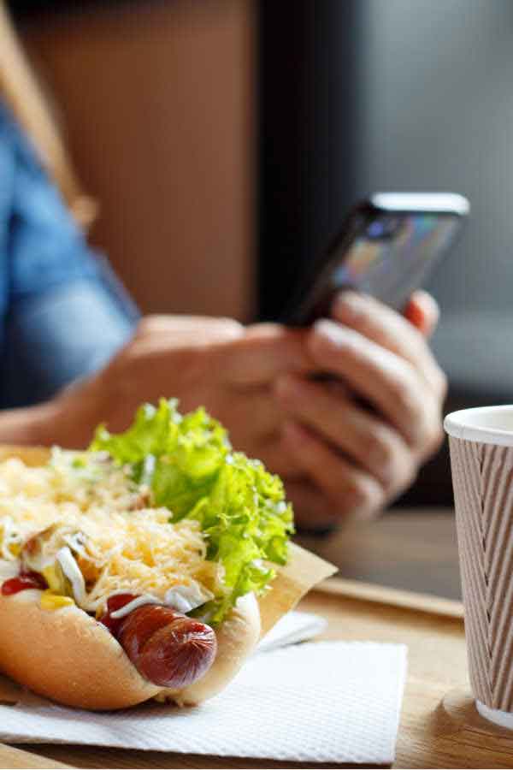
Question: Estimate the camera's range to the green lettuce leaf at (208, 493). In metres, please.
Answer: About 0.680 m.

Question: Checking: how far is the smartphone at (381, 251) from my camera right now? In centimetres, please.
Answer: The camera is 86.1 cm from the smartphone at (381, 251).

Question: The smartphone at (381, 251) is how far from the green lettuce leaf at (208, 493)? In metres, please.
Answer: It comes to 0.227 m.

